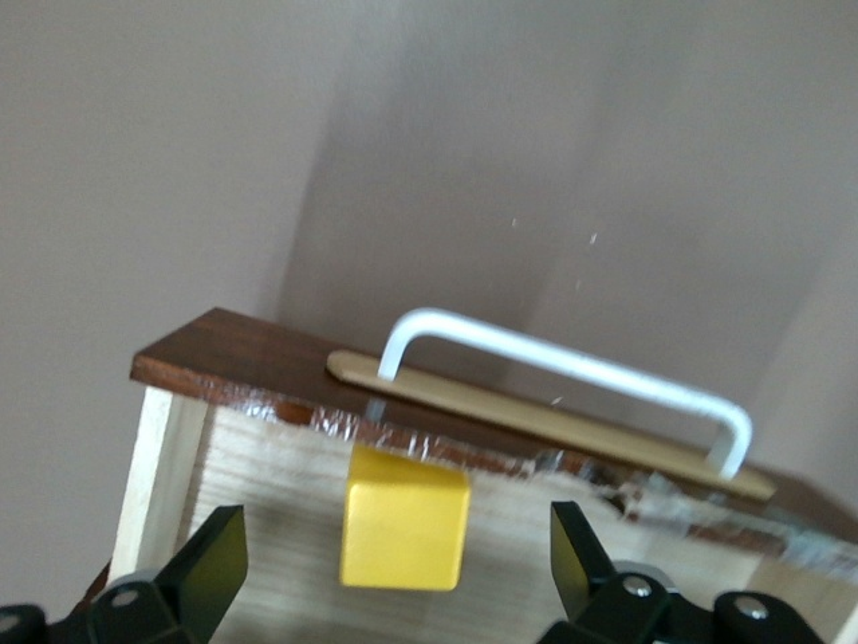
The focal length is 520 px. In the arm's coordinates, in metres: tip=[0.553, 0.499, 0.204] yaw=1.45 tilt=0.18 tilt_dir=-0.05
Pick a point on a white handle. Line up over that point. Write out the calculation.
White handle: at (453, 328)
Where the gripper would land: (409, 324)
Gap right in the image ≈ 0.021 m
Gap up in the image ≈ 0.043 m
Image right, in the arm's axes = (cos(yaw), sin(yaw)) = (cos(1.45), sin(1.45)) = (0.121, 0.993)
Image up, in the arm's axes = (-sin(yaw), cos(yaw)) = (-0.993, 0.121)
Move = gap right × image right + gap up × image up = 0.021 × (0.121, 0.993) + 0.043 × (-0.993, 0.121) = (-0.040, 0.026) m
Goal = tip + move = (0.553, 0.499) + (-0.040, 0.026) = (0.513, 0.525) m
Length of the move = √((-0.040)² + 0.026²) = 0.048 m
Lined up before the move (within 0.02 m)? 0.048 ≥ 0.02, so no
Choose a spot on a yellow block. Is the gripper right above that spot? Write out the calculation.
Yellow block: at (406, 506)
Where the gripper would land: (409, 324)
Gap right in the image ≈ 0.002 m
Gap up in the image ≈ -0.023 m
Image right, in the arm's axes = (cos(yaw), sin(yaw)) = (cos(1.45), sin(1.45)) = (0.121, 0.993)
Image up, in the arm's axes = (-sin(yaw), cos(yaw)) = (-0.993, 0.121)
Move = gap right × image right + gap up × image up = 0.002 × (0.121, 0.993) + (-0.023) × (-0.993, 0.121) = (0.023, -0.001) m
Goal = tip + move = (0.553, 0.499) + (0.023, -0.001) = (0.576, 0.498) m
Length of the move = √(0.023² + (-0.001)²) = 0.023 m
Lined up (within 0.02 m)? 0.023 ≥ 0.02, so no
